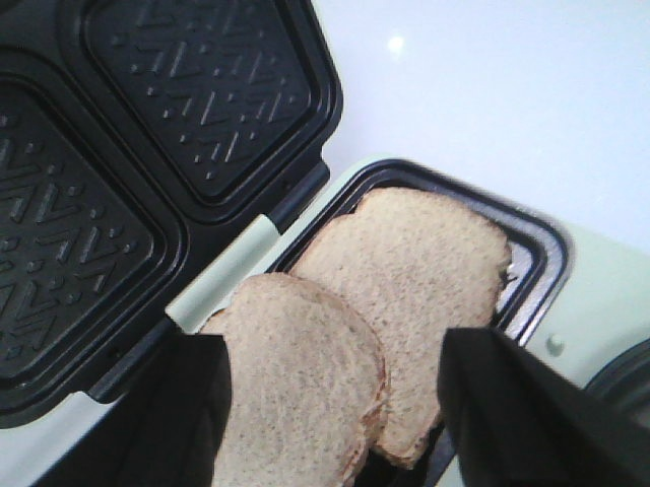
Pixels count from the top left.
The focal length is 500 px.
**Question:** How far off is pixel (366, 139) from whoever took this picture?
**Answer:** Roughly 42 cm from the viewpoint.

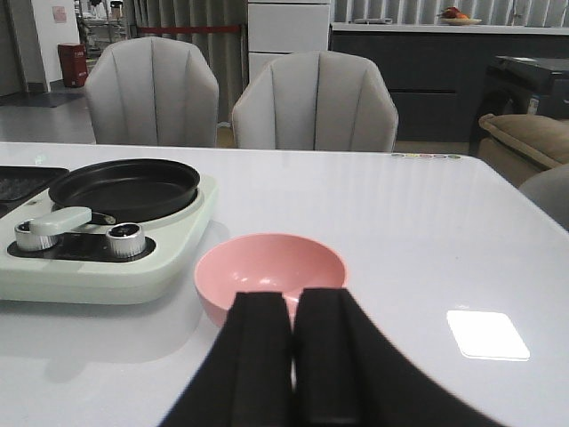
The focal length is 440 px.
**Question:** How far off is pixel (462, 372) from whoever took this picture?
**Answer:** Roughly 35 cm from the viewpoint.

